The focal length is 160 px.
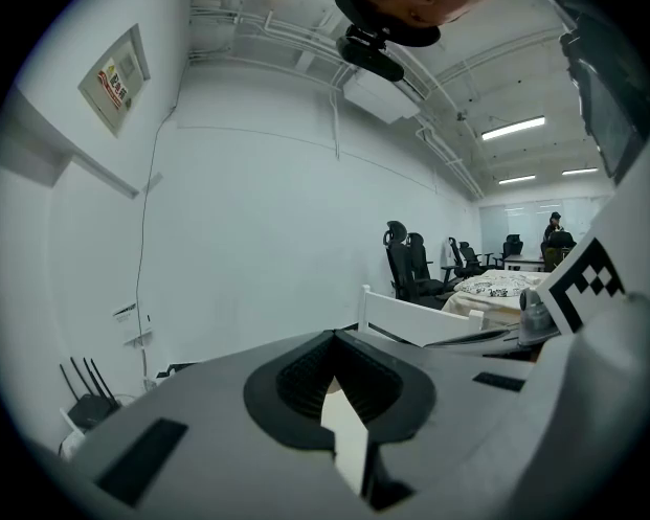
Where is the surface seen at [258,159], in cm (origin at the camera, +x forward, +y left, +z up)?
(112.9, 56.3, 83.4)

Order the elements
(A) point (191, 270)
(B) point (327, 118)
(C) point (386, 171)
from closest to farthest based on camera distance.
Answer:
(A) point (191, 270)
(B) point (327, 118)
(C) point (386, 171)

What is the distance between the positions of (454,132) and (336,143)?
2.96 m

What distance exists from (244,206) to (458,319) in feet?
4.44

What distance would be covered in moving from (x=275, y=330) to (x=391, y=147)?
106.82 inches

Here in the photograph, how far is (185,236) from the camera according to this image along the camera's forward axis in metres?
0.92

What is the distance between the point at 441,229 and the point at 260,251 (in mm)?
3123

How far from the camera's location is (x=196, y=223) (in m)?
0.95

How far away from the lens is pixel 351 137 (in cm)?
155.1

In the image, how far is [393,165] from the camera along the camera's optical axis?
189.4cm

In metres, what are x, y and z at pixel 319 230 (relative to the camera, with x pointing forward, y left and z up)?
(1.430, 0.048, 0.269)

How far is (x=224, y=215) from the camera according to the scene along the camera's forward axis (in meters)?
1.05

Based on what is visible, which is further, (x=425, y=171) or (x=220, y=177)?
(x=425, y=171)

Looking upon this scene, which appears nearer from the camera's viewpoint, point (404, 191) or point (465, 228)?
point (404, 191)

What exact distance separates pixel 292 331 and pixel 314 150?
1.73m

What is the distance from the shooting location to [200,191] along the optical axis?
948 millimetres

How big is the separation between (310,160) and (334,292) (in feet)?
4.26

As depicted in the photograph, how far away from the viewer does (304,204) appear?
134.7 centimetres

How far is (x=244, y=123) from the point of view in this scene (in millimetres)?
1028

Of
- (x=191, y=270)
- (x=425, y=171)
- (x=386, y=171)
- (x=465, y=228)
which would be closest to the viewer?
(x=191, y=270)

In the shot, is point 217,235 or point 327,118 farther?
point 327,118

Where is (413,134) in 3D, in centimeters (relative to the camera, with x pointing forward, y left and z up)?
(217.1, -161.1, 228.9)

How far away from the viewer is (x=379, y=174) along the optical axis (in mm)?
1767
